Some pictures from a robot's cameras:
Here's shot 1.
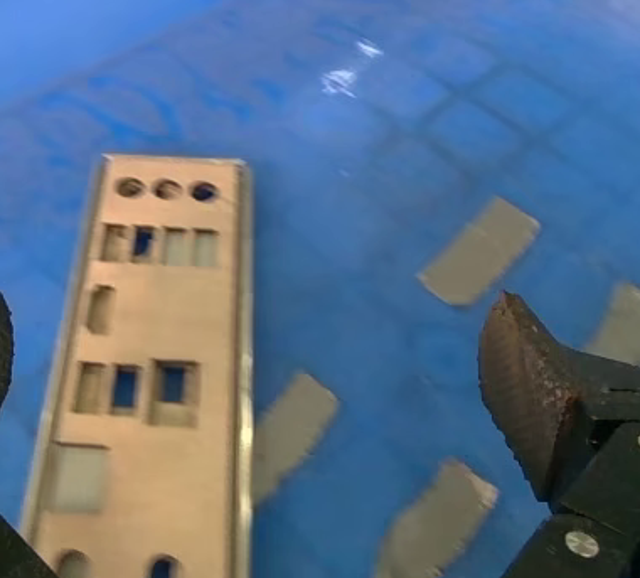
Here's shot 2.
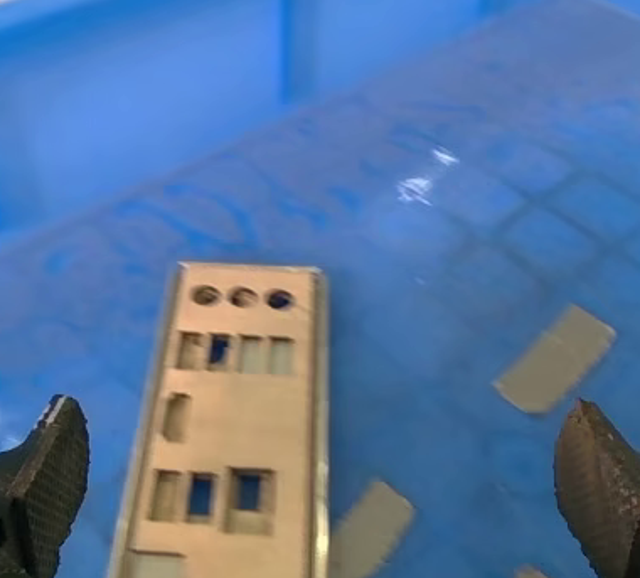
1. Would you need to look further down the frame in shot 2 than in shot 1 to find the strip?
yes
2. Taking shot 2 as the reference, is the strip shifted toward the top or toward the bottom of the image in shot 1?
toward the top
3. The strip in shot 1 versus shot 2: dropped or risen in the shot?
risen
